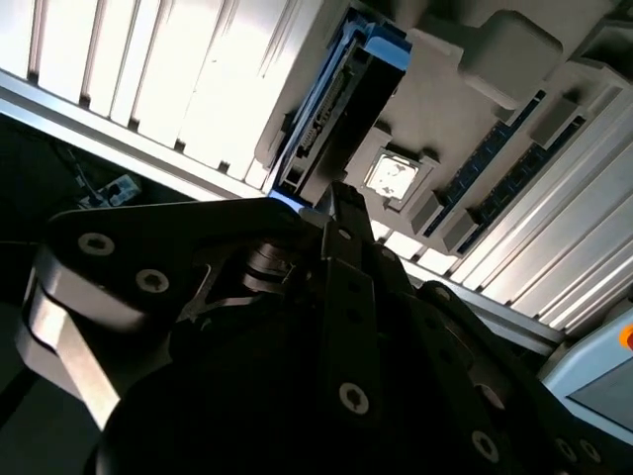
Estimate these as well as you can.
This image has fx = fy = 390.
Q: How far is the spot at pixel (537, 307) from where the picture was taken? Use a full sentence.
A: Along the camera's viewing axis, the spot at pixel (537, 307) is 41.0 cm out.
Q: Would you say the spot at pixel (532, 273) lies more than 53 cm from where the camera is?
A: Nope.
Q: Let me know the depth of the spot at pixel (275, 105). Use a full sentence.
A: The camera sees the spot at pixel (275, 105) at a depth of 30.5 cm.
